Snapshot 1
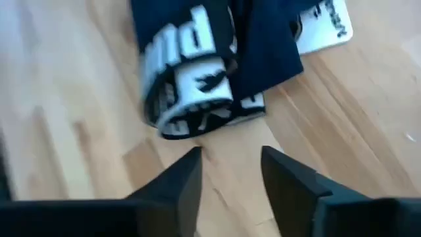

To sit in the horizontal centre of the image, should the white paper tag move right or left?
left
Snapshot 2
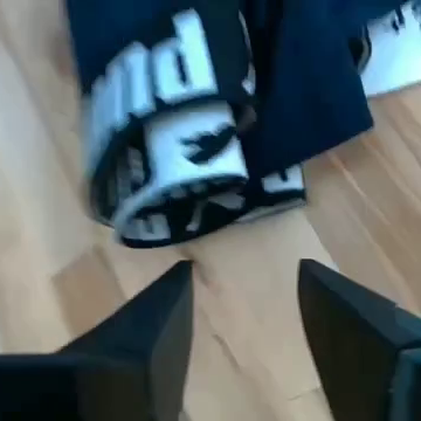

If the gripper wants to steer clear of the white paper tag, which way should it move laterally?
left
